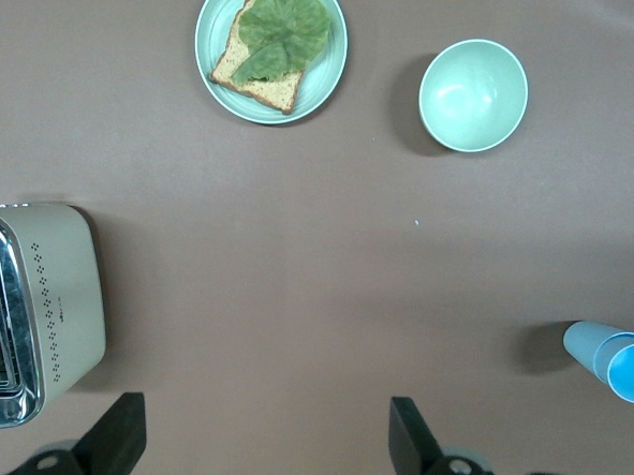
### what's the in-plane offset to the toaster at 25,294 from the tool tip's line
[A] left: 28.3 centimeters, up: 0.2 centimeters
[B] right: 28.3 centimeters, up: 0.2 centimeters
[A] left: 28.3 centimeters, up: 0.2 centimeters

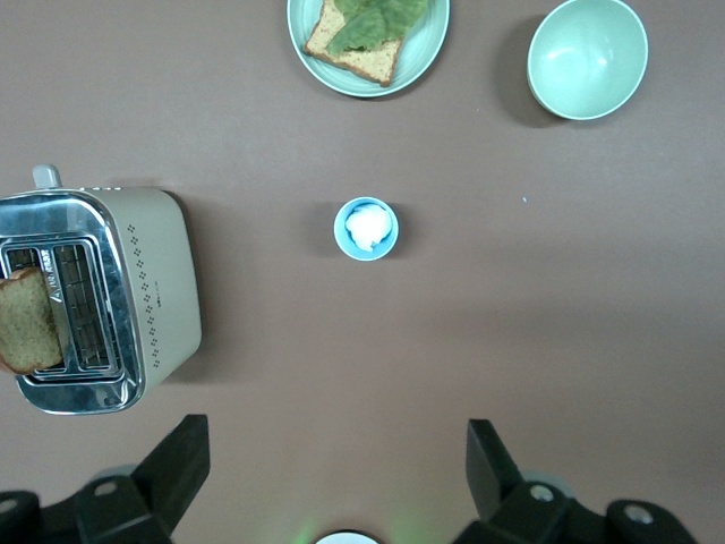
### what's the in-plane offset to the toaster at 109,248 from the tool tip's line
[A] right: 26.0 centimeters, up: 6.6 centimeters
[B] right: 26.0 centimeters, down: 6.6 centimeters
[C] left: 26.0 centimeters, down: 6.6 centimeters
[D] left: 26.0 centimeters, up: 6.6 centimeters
[D] left: 26.0 centimeters, up: 6.6 centimeters

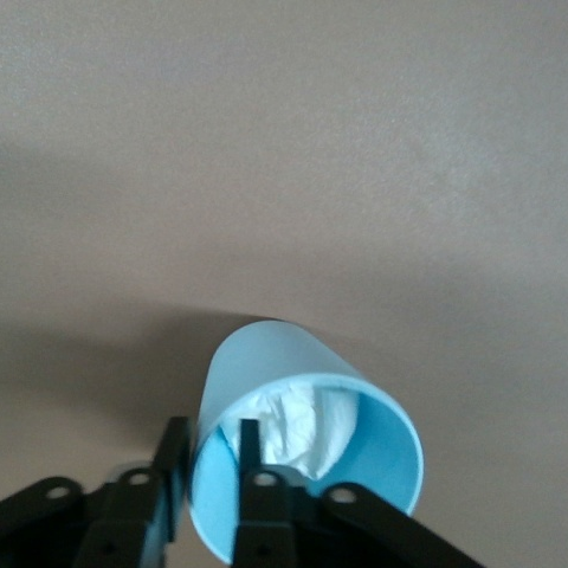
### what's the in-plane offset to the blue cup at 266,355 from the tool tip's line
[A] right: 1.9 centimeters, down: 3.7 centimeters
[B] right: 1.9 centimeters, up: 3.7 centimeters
[B] right: 1.9 centimeters, up: 3.7 centimeters

